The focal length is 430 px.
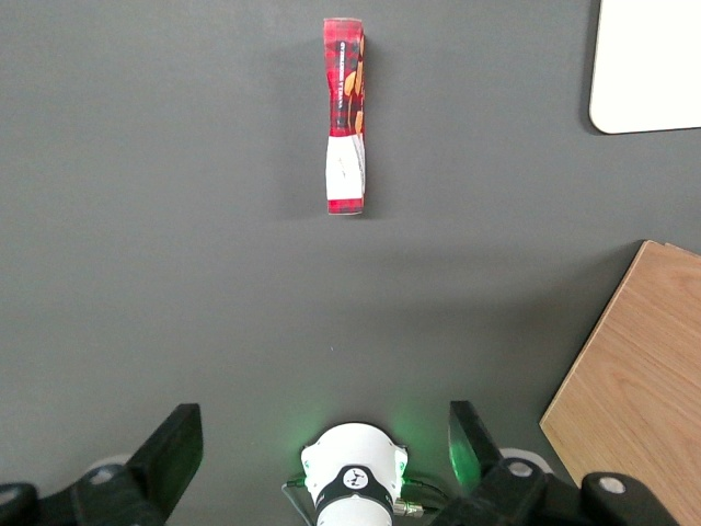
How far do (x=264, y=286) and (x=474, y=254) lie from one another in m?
0.321

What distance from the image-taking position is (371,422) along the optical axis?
2.401 ft

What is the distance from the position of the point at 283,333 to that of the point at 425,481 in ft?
1.268

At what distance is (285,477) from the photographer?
77.1cm

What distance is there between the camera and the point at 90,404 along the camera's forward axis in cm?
72.3

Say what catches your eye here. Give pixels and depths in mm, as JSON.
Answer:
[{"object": "cookie box", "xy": [345, 132], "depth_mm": 479}, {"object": "tray", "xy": [645, 66], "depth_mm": 546}]

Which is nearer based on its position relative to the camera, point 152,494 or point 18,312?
point 152,494

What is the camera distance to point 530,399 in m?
0.716

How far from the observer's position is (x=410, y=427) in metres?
0.735

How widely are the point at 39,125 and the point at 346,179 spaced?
1.436ft

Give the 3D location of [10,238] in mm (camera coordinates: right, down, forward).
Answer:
(-510, -45, 628)

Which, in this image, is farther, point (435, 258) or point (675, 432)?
point (435, 258)

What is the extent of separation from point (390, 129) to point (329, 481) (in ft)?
1.744

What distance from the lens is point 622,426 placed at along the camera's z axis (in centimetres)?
54.8

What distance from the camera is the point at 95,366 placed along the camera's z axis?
69.9 cm

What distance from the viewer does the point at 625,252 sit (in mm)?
632

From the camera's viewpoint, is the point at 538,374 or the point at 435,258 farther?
the point at 538,374

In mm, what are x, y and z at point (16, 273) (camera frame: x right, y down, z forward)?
(-515, 7, 646)
